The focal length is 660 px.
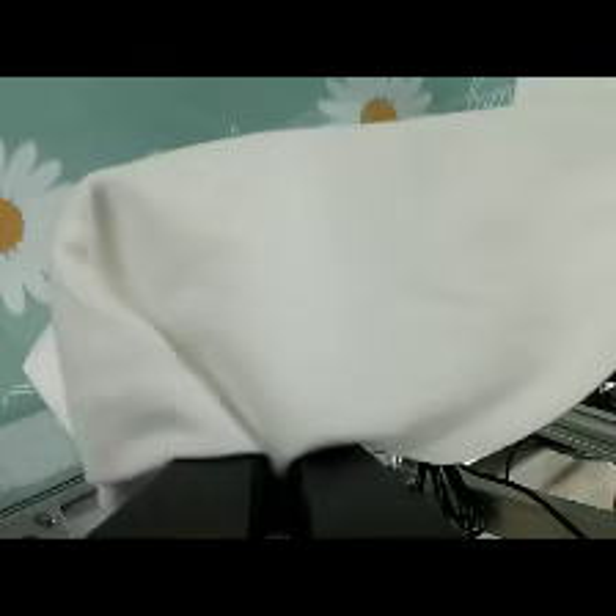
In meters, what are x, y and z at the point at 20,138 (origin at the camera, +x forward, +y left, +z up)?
(0.426, 0.172, 0.116)

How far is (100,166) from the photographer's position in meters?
0.450

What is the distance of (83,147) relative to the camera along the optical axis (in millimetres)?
444

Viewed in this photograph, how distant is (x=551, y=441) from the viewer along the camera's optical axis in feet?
2.269

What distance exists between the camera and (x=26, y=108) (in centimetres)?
42.6

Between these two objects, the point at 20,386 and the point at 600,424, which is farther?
the point at 600,424

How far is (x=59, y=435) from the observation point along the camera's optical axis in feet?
1.484

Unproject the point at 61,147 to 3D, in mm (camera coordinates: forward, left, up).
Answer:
(438, 149, 114)

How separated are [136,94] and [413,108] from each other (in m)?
0.242

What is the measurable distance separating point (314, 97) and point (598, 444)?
1.525 feet

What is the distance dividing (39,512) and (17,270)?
0.544 ft

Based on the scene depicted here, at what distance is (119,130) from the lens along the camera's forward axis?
0.454 metres

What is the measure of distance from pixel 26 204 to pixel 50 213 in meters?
0.016

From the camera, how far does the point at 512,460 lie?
668 millimetres

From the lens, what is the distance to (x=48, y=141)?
433 millimetres

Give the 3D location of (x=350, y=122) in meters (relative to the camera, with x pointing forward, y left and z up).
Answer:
(0.539, -0.052, 0.160)

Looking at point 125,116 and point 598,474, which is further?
point 598,474

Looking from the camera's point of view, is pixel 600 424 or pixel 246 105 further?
pixel 600 424

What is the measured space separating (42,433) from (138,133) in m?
0.216

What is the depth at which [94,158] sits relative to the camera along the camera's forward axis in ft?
1.470
